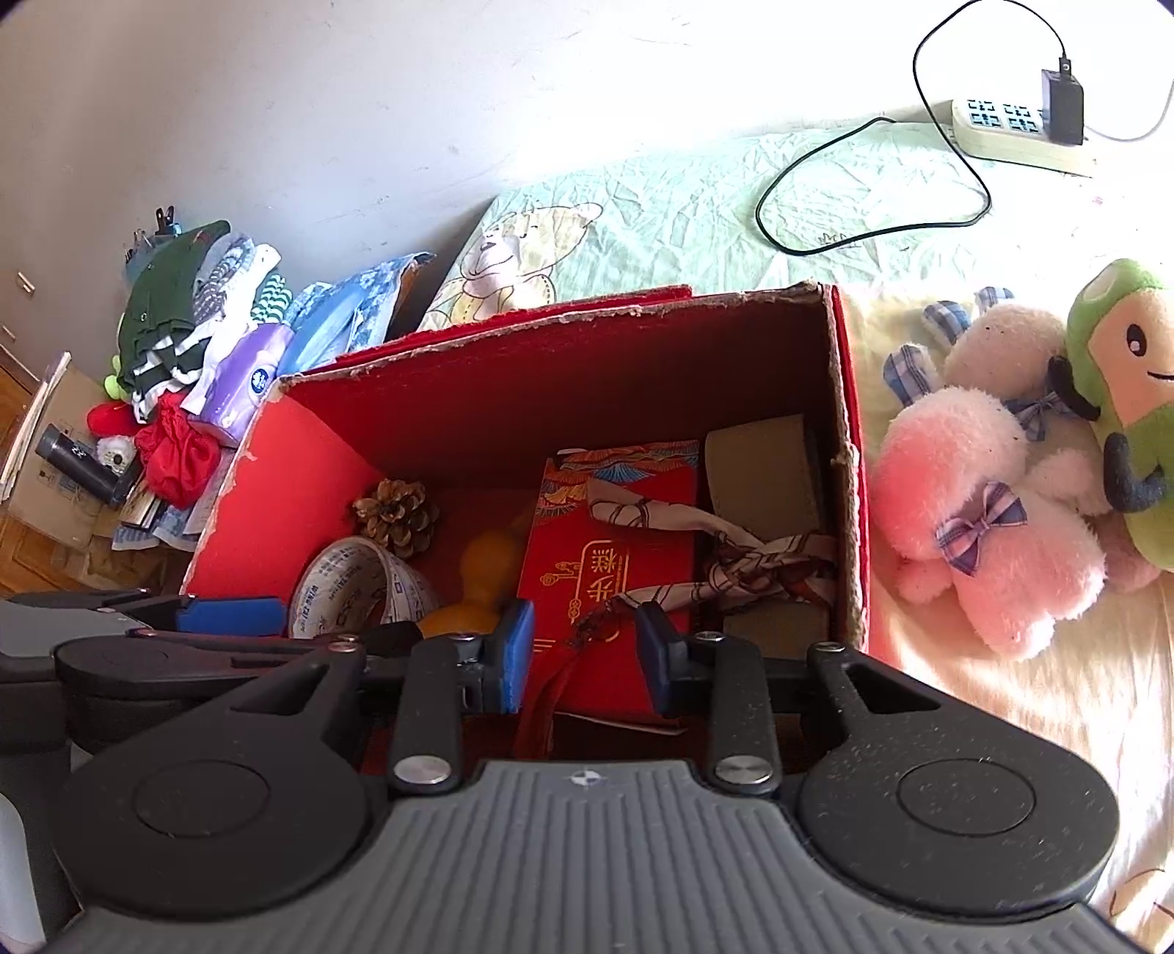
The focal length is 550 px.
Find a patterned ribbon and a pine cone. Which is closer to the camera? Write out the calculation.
Patterned ribbon: at (734, 566), depth ≈ 18.3 cm
Pine cone: at (395, 514), depth ≈ 29.3 cm
Comparison: 18.3 < 29.3
Closer to the camera: patterned ribbon
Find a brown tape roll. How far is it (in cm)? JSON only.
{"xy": [407, 592], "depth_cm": 24.4}
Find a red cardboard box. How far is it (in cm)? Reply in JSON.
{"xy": [249, 478], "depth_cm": 23.9}
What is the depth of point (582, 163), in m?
0.521
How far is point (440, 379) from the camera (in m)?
0.235
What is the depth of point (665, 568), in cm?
20.4
